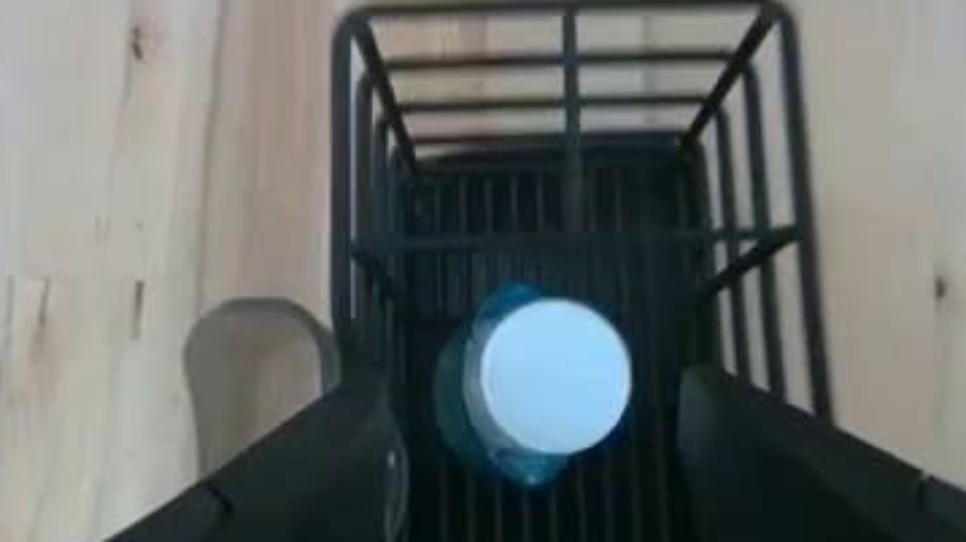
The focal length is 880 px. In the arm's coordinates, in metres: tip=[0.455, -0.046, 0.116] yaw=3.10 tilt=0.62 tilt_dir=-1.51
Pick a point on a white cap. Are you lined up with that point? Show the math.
White cap: at (557, 373)
Spot straight below the gripper: (544, 419)
Error right in the image: about 0.002 m
Error up in the image: about 0.007 m
Image right, in the arm's axes = (cos(yaw), sin(yaw)) = (cos(3.10), sin(3.10)) = (-0.999, 0.042)
Image up, in the arm's axes = (-sin(yaw), cos(yaw)) = (-0.042, -0.999)
Move = error right * image right + error up * image up = 0.002 * (-0.999, 0.042) + 0.007 * (-0.042, -0.999) = (-0.002, -0.007) m
Target = tip + move = (0.455, -0.046) + (-0.002, -0.007) = (0.453, -0.053) m
Distance to move = sqrt((-0.002)^2 + (-0.007)^2) = 0.007 m
Lined up (within 0.02 m)? 0.007 < 0.02, so yes
